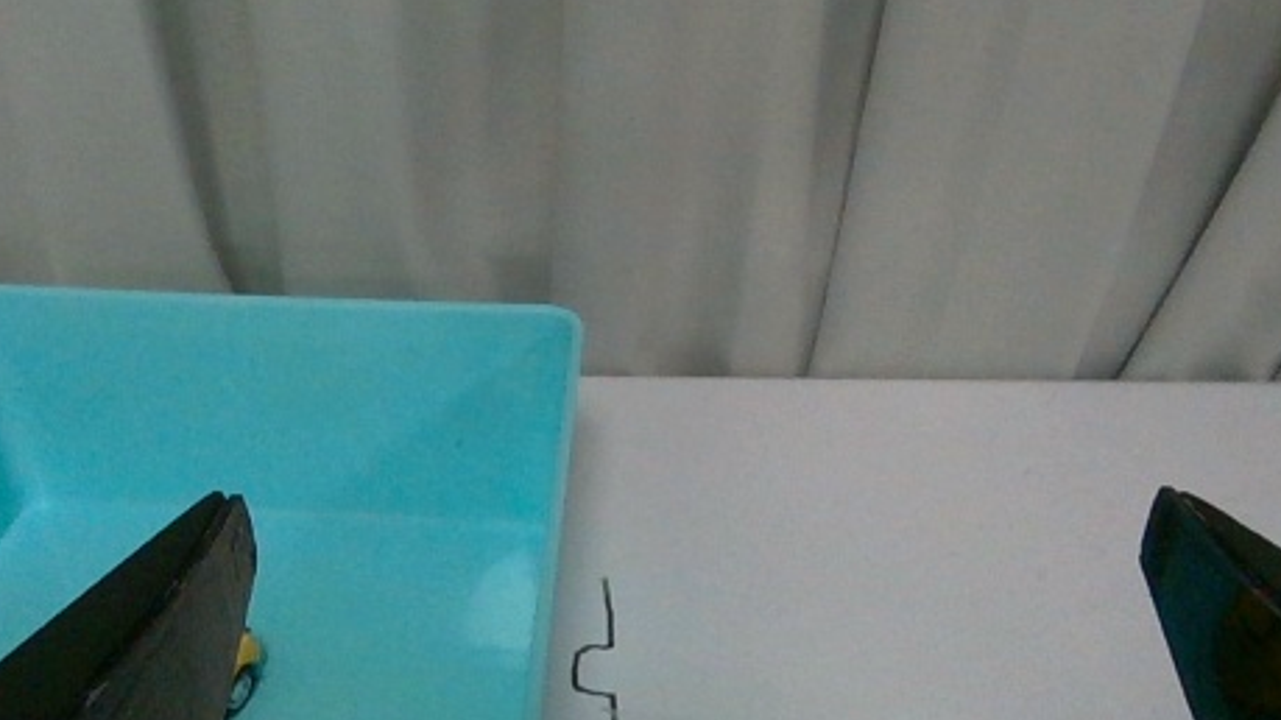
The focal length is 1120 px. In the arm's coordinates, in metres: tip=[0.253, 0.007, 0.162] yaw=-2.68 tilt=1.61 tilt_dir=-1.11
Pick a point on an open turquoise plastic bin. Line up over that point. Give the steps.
Open turquoise plastic bin: at (417, 420)
Spot straight below the gripper: below the picture
Offset right in the picture: about -0.068 m
Offset up in the picture: about 0.278 m
Picture right, in the arm's axes = (cos(yaw), sin(yaw)) = (cos(-2.68), sin(-2.68)) = (-0.895, -0.445)
Picture up, in the arm's axes = (-sin(yaw), cos(yaw)) = (0.445, -0.895)
Move = offset right * picture right + offset up * picture up = -0.068 * (-0.895, -0.445) + 0.278 * (0.445, -0.895) = (0.185, -0.219) m
Target = tip + move = (0.253, 0.007) + (0.185, -0.219) = (0.438, -0.212) m
Length of the move = sqrt(0.185^2 + (-0.219)^2) = 0.287 m
Lined up before the move (within 0.02 m)? 0.287 >= 0.02, so no
